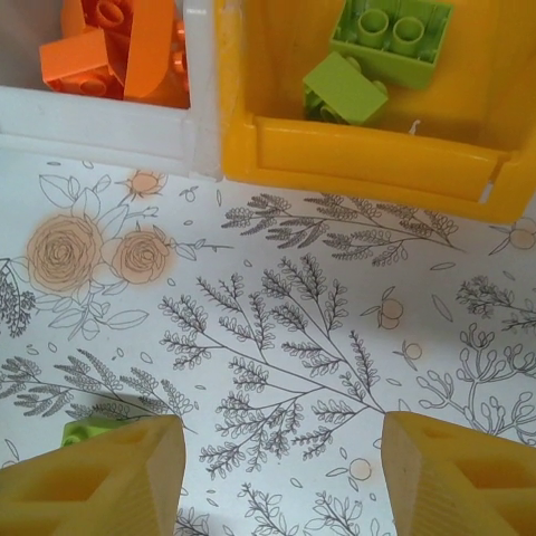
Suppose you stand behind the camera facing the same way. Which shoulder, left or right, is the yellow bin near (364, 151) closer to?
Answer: right
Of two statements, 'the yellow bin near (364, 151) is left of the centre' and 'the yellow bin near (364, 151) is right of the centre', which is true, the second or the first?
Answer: the second
